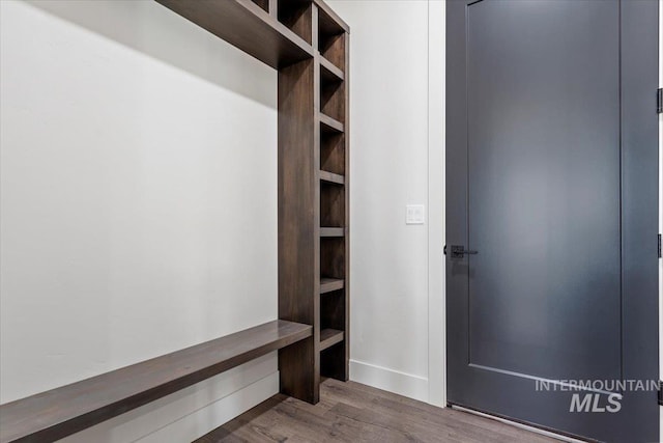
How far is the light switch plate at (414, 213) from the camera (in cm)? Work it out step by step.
Edge pixels: (415, 204), (415, 224)
Real size ≈ 12.7 cm
Size in the image = 224 − 204 = 20 px
Focal length ≈ 360 px
Distance from the camera = focal length × real size / size in the image = 360 × 12.7 / 20 = 228.6 cm
